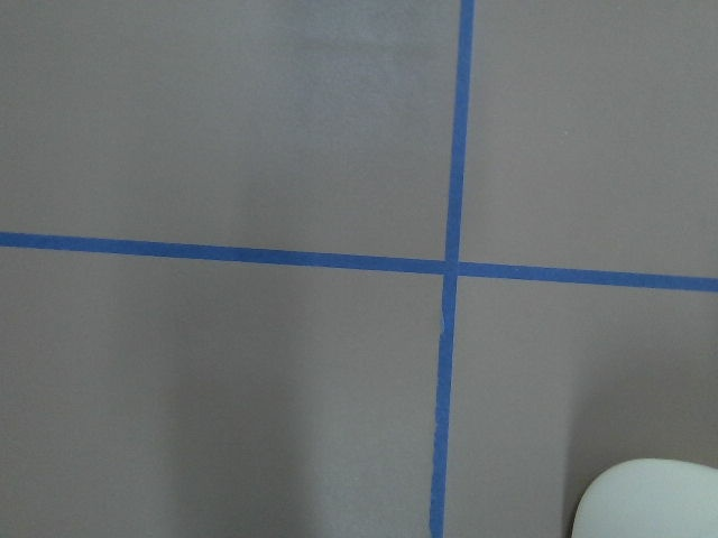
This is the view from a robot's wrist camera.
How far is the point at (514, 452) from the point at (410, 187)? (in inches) Approximately 7.9 inches.
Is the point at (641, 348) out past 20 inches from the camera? No.
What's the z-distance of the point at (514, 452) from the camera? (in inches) Approximately 14.4 inches.
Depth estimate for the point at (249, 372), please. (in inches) Approximately 14.2 inches.
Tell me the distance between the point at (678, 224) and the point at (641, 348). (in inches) Approximately 3.7 inches.
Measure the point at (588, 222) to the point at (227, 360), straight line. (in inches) Approximately 10.9 inches.
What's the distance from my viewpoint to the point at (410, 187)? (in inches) Approximately 14.6 inches.
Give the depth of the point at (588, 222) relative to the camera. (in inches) Approximately 14.8 inches.
